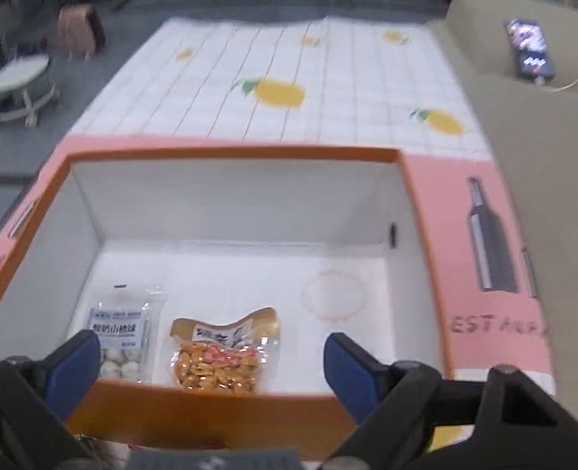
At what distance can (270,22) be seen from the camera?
2.081 m

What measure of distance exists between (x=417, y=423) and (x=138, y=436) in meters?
0.251

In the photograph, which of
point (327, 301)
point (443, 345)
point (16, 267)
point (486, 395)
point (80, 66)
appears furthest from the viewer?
point (80, 66)

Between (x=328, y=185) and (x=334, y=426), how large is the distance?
0.208 meters

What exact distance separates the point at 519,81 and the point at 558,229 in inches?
15.54

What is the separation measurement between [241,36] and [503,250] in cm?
64.9

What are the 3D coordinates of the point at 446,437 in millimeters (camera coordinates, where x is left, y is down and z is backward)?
(-112, 136, -277)

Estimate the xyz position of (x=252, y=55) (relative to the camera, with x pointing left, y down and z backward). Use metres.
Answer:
(0.059, -0.321, -0.769)

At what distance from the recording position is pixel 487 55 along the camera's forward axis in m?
0.785

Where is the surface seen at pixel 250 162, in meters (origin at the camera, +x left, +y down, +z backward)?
(0.031, -0.059, -0.367)

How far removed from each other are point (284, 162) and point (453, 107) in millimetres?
398

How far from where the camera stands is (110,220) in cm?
42.0

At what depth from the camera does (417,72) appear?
2.366ft

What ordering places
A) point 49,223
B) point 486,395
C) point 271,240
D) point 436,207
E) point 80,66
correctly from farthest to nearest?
point 80,66, point 436,207, point 271,240, point 49,223, point 486,395

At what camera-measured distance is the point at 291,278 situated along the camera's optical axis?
41.3 centimetres

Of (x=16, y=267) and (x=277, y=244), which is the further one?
(x=277, y=244)

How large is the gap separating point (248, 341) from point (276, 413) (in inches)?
4.88

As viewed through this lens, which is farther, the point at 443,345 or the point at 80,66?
the point at 80,66

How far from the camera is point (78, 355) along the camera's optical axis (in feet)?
0.350

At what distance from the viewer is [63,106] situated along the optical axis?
1.476 meters

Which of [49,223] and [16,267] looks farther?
[49,223]

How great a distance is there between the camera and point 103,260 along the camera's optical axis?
1.402 feet

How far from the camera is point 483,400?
79 mm
